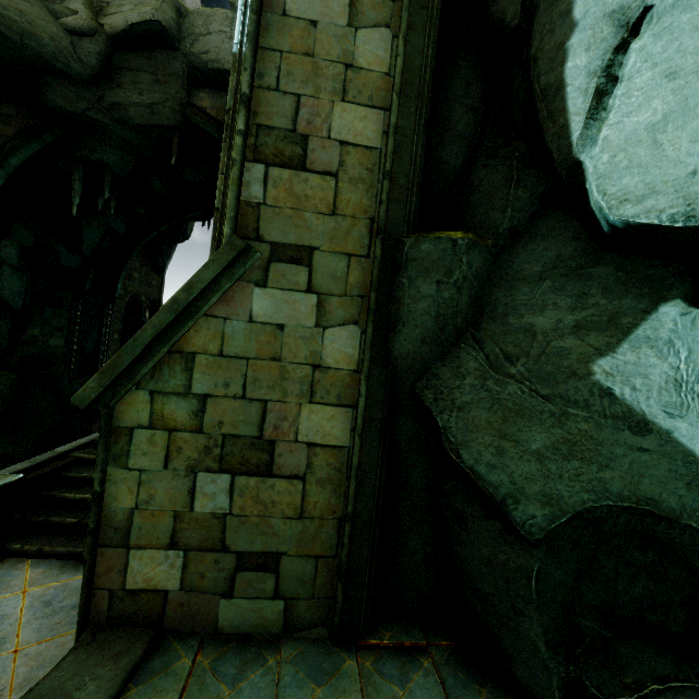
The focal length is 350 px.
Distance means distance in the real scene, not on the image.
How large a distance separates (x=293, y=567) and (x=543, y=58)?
5699 millimetres

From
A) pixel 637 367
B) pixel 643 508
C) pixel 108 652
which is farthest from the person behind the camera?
pixel 108 652

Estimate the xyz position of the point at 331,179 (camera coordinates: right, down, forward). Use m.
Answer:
(-0.20, -1.84, 3.79)

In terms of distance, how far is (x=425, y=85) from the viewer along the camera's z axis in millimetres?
3934

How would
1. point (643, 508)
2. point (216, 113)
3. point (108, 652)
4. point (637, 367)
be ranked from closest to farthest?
point (643, 508) < point (637, 367) < point (108, 652) < point (216, 113)

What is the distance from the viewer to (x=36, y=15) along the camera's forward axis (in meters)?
11.6

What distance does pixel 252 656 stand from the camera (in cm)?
352

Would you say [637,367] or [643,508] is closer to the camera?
[643,508]

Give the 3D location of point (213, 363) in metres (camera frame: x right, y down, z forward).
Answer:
(-1.42, 0.14, 3.65)

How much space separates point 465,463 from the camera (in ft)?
10.1

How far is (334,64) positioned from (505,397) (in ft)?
12.8

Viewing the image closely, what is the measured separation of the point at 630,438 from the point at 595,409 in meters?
0.31

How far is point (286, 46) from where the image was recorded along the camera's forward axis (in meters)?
3.73

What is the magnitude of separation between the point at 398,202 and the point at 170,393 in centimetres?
315

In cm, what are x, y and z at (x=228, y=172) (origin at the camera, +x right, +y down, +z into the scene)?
(-129, -190, 374)

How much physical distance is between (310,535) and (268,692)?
130cm

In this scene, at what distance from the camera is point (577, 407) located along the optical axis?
118 inches

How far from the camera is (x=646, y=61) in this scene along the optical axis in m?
2.76

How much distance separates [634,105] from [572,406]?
2491 mm

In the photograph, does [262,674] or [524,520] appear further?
[262,674]

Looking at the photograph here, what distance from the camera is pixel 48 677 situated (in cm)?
297

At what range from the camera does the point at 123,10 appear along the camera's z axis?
503 inches

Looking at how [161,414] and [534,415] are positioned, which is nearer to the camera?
[534,415]
